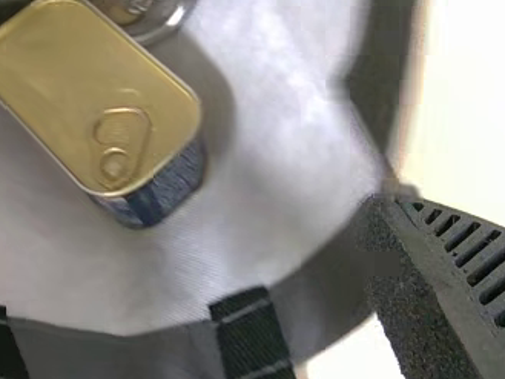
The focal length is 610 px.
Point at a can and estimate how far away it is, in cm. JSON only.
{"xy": [115, 117], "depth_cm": 23.2}
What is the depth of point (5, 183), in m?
0.260
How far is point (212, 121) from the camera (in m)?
0.270
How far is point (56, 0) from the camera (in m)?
0.257
